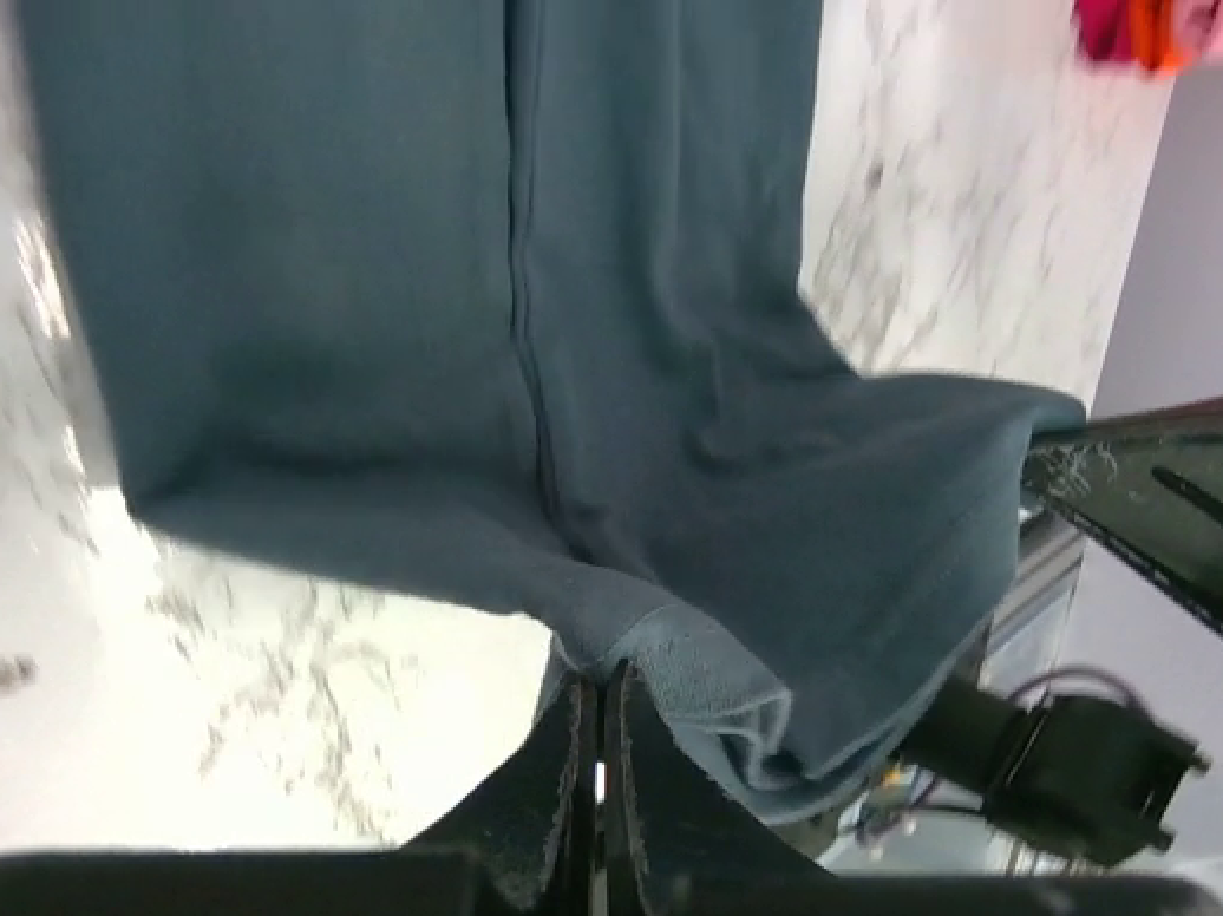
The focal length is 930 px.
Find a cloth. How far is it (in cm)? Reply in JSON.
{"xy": [433, 272], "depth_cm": 22.5}
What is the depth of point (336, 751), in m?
0.264
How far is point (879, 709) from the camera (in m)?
0.220
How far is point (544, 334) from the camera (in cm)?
25.4
